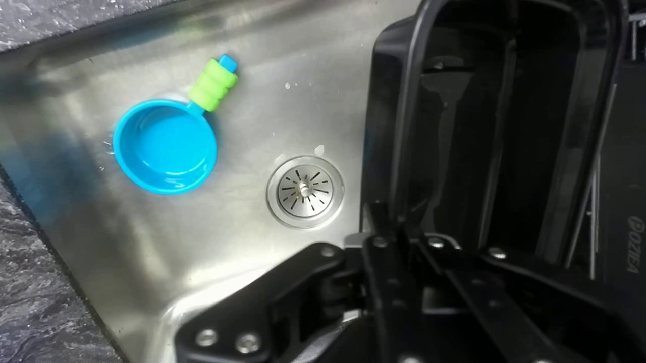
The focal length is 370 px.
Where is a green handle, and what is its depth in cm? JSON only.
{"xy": [213, 85], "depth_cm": 41.9}
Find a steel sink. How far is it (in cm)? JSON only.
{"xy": [243, 211], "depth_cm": 54.5}
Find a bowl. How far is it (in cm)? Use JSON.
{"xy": [166, 148], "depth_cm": 48.1}
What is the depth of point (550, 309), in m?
0.105
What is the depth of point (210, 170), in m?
0.467
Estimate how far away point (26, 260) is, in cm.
36.6
